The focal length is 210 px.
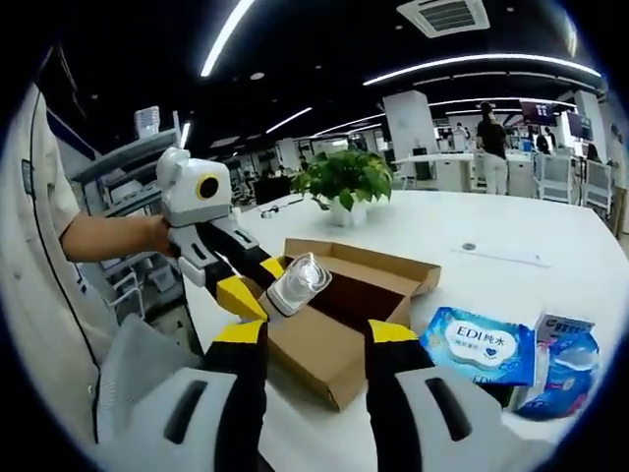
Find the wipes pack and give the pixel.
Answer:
(482,344)

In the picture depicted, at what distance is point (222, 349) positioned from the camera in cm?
7.3

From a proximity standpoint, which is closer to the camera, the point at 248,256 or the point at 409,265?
the point at 248,256

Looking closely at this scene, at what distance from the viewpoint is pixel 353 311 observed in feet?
1.072

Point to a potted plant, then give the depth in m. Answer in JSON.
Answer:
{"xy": [344, 176], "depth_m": 0.673}

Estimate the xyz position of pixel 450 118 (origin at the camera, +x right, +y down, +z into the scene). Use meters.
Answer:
(4.120, -3.475, 4.623)

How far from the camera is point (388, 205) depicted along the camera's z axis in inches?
36.39

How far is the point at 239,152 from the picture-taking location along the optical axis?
5.851 metres

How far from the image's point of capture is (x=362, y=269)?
1.409 feet

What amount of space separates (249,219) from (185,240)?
1.226 meters

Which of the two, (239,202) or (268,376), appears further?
(239,202)

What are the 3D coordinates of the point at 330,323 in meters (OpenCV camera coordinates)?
(0.027, 0.161, 0.343)

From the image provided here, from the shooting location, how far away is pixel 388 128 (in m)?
5.157

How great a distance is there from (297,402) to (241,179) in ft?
21.282

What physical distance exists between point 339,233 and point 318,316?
1.356ft

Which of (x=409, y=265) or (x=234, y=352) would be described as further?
(x=409, y=265)

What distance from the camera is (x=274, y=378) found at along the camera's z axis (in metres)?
0.253

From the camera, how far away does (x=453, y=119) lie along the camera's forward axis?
4.567m

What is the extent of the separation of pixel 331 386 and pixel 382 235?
54.2cm
